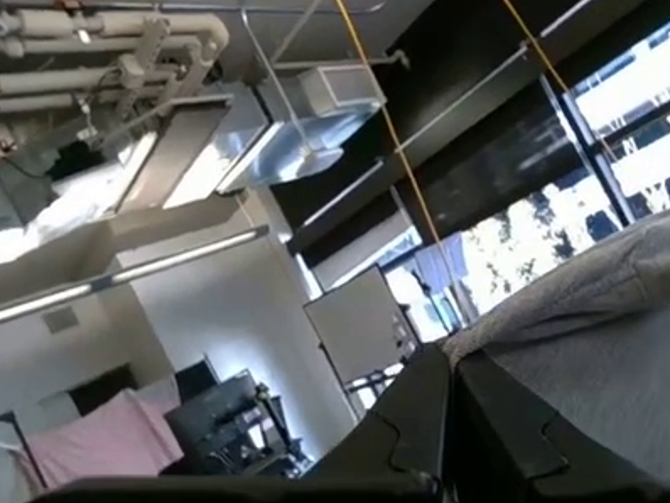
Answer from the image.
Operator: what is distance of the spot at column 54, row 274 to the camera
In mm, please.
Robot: About 4377 millimetres
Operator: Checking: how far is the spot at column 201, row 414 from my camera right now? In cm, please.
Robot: About 315.5 centimetres
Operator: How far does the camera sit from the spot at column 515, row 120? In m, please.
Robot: About 3.383 metres
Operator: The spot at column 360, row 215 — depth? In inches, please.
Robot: About 174.5 inches
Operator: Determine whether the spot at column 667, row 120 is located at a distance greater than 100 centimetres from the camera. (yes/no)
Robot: Yes
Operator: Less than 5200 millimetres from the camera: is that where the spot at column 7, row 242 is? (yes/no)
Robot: Yes
